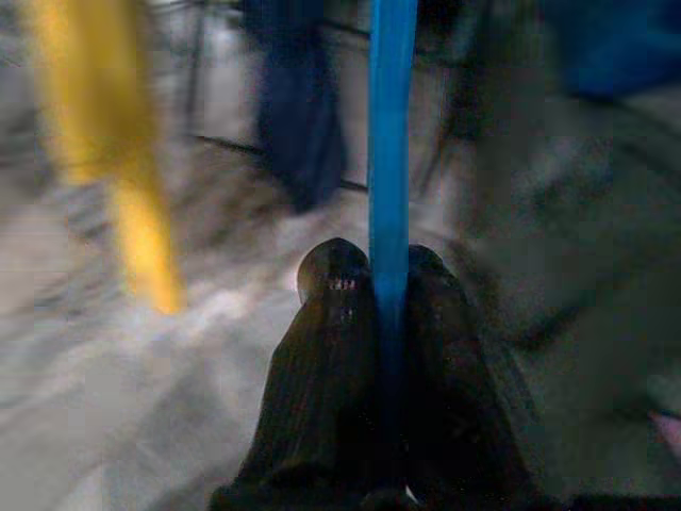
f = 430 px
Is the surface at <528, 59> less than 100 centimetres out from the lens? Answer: Yes.
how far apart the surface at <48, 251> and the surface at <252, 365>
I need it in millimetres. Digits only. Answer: 449
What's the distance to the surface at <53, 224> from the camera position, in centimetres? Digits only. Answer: 83.8
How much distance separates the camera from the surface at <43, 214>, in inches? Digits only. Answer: 33.2
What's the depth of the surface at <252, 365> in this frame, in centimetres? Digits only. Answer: 76.2
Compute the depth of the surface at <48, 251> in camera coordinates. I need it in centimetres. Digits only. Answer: 80.7
